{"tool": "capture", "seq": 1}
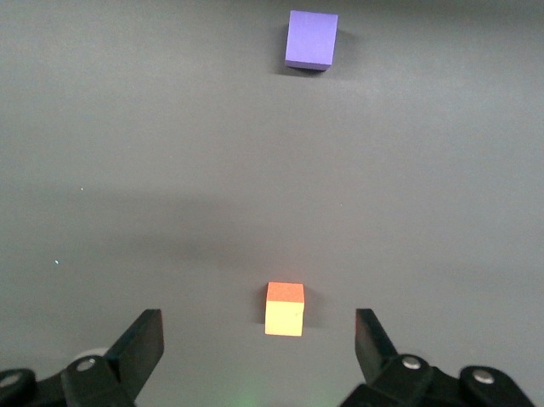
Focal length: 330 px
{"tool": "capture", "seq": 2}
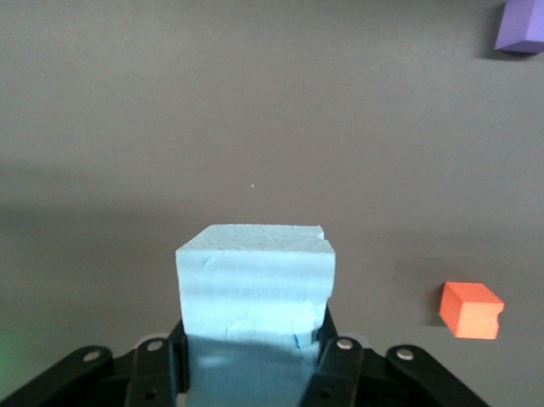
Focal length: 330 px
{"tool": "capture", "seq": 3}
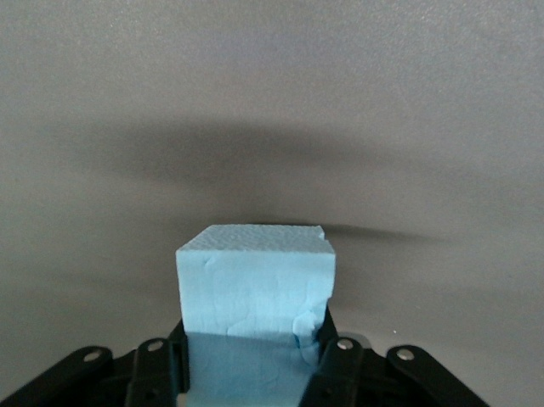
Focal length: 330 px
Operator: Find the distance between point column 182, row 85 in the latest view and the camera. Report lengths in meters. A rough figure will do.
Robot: 0.16
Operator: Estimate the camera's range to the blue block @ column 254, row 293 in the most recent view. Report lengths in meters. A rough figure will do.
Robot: 0.12
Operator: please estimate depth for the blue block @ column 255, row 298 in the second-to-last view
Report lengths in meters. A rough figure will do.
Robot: 0.11
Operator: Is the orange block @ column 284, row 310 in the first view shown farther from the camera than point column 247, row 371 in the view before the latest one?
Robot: yes
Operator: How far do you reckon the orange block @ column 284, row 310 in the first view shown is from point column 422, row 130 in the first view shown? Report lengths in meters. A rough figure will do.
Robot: 0.34
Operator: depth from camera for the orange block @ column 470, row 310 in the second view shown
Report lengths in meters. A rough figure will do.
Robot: 0.48
